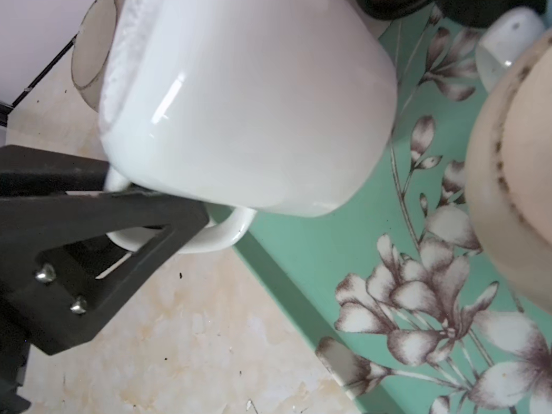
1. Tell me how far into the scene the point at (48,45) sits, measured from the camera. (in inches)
It's about 24.9 in away.
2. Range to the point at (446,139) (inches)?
The point at (446,139) sits about 7.6 in away.
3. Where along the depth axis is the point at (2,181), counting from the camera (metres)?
I'd estimate 0.149 m.
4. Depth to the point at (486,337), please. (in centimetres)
I'd say 16.1 cm.
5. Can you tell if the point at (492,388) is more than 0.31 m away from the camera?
No
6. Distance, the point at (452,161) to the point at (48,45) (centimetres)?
Looks like 68.4 cm.
